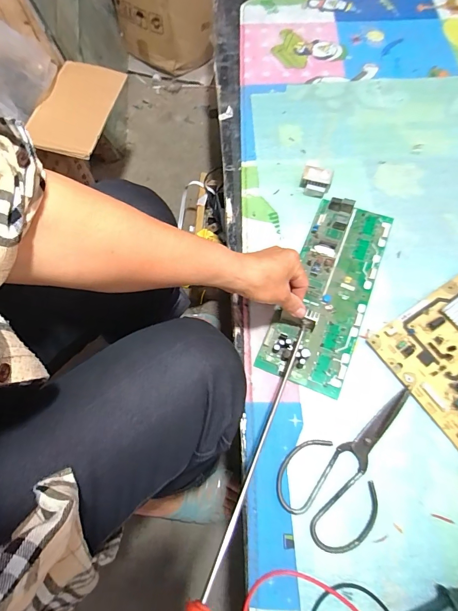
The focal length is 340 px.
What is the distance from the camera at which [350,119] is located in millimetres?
628

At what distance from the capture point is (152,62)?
3.686 ft

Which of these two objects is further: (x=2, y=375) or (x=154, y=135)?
(x=154, y=135)

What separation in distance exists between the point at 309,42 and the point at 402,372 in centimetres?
71.5

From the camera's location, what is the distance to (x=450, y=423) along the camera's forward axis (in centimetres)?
39.9

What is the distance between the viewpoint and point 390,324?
0.442 metres

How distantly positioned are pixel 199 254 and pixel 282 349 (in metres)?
0.186

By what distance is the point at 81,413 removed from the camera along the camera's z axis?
0.292m

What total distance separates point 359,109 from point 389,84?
0.089m

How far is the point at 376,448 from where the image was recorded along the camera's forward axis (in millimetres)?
391

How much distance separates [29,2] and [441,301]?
2.924 ft

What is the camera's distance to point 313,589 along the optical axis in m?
0.346

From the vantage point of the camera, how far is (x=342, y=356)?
438 millimetres

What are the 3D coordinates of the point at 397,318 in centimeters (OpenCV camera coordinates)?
(22.4, 1.7, 45.0)

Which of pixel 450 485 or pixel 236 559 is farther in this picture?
pixel 236 559

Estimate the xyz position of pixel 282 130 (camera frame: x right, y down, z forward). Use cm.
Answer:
(9.7, -31.8, 61.6)

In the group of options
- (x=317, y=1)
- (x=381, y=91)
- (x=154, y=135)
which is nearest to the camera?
(x=381, y=91)

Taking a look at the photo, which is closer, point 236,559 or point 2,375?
point 2,375

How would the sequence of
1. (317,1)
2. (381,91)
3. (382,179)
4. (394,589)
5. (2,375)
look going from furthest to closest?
(317,1) > (381,91) > (382,179) > (394,589) > (2,375)

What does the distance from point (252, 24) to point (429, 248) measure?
2.108 ft

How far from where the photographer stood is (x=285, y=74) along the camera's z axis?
683 mm

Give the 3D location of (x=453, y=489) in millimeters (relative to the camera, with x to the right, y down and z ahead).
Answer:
(249, 204, 376)

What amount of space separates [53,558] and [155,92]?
127.5cm
